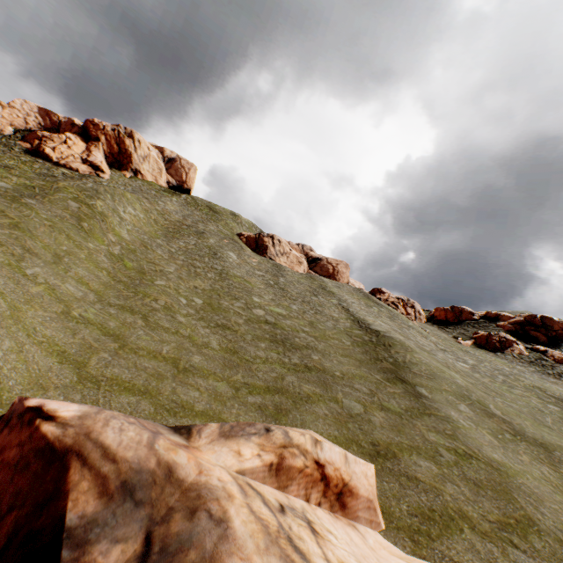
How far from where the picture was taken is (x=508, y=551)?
9.02m

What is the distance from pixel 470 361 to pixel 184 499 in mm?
39411

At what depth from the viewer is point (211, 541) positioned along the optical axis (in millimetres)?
4449

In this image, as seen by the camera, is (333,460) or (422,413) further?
(422,413)

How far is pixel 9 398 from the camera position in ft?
27.8

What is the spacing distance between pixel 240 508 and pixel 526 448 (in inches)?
748

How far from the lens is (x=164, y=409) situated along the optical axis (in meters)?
11.1

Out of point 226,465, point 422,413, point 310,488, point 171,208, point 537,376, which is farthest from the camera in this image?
point 171,208

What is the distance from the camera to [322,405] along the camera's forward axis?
585 inches

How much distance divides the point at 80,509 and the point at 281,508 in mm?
4062

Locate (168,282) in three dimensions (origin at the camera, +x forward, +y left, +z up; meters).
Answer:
(24.62, 9.89, -0.12)

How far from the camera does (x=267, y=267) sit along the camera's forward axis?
46312 millimetres

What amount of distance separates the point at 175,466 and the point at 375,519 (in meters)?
6.92

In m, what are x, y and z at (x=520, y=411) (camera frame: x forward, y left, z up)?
(22.02, -18.68, -10.15)

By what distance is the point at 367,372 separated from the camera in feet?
66.1

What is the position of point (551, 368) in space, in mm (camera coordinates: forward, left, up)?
(38656, -37025, -11899)

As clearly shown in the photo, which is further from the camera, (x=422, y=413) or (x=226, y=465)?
(x=422, y=413)

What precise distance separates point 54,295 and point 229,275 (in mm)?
19774

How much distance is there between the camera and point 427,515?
9695 mm

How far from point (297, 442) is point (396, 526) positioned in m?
4.56

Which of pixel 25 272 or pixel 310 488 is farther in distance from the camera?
pixel 25 272

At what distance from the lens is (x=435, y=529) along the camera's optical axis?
9.23 metres

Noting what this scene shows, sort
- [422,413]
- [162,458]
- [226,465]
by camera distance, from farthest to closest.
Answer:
[422,413], [226,465], [162,458]
